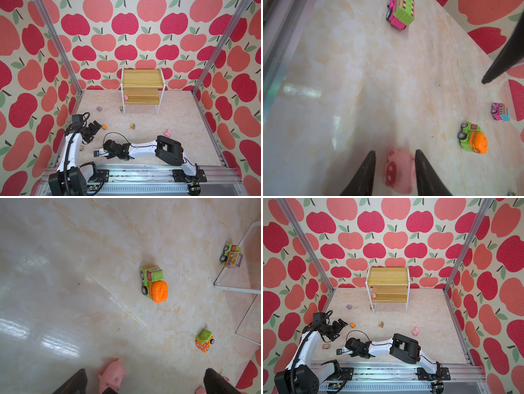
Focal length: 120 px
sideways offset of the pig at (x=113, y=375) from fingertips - 2 in to the left.
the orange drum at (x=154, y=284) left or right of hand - Right.
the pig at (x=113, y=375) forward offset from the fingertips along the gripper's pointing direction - 2 in.
